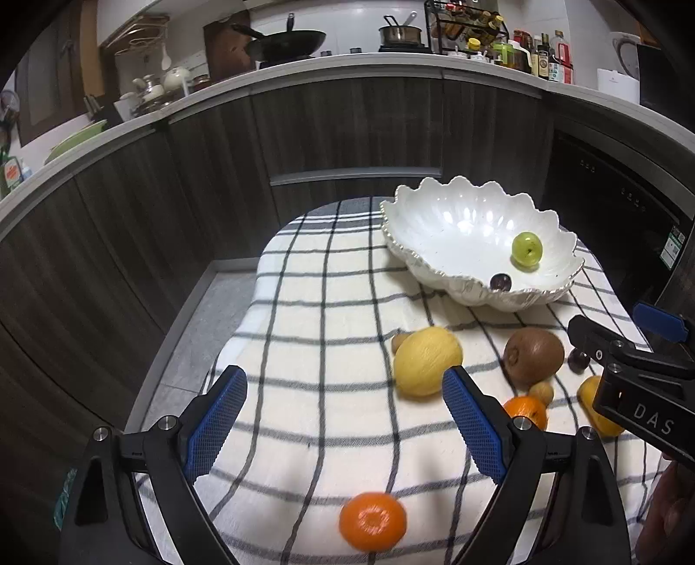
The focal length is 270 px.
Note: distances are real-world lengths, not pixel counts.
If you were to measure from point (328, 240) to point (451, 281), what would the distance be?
8.98 inches

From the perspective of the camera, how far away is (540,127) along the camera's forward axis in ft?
1.910

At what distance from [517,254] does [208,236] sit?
3.685 feet

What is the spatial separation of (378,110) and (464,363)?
756 mm

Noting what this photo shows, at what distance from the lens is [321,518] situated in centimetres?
14.8

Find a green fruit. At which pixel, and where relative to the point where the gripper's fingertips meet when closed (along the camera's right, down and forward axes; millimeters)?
(527, 249), offset (245, -97, 164)

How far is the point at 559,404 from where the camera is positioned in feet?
0.602

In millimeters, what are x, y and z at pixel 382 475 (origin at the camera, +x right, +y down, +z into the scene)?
(30, 140, 173)

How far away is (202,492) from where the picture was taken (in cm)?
15.7

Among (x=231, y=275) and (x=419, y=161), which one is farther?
(x=231, y=275)

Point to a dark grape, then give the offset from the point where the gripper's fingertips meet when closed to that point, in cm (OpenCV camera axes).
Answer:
[501, 281], offset (18.5, -5.1, 14.6)

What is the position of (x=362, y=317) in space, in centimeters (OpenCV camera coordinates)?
(2.1, 2.4, 29.8)

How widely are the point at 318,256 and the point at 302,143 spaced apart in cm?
57.9

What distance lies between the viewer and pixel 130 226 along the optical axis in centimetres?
63.6

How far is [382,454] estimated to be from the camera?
0.610 ft

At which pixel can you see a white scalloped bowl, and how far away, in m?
(417, 221), 0.390 m

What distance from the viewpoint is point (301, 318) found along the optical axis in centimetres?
30.3

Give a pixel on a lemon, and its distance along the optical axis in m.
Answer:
[427,361], 0.195 m

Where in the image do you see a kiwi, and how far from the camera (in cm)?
[533, 351], 18.9 cm

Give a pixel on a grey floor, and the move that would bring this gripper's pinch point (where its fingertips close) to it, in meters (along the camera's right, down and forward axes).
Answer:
(196, 330), offset (-0.601, 0.108, 0.828)

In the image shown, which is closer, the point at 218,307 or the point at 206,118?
the point at 206,118

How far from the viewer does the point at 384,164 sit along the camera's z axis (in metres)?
0.793

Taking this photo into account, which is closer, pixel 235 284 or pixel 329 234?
pixel 329 234
